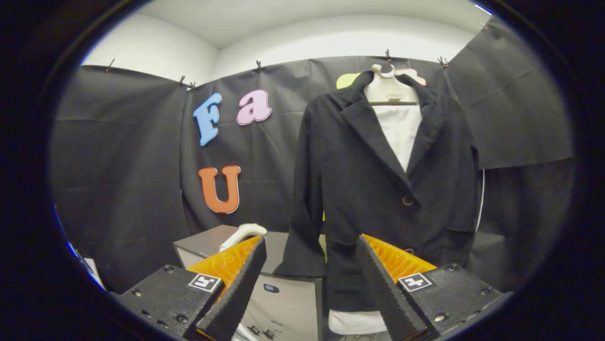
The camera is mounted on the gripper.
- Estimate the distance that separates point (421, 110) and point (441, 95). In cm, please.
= 11.0
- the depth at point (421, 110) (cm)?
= 30.2
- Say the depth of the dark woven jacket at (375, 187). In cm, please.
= 30.8
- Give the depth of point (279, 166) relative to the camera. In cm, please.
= 84.1
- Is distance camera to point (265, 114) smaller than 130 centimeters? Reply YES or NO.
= YES.
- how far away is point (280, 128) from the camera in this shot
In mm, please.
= 837
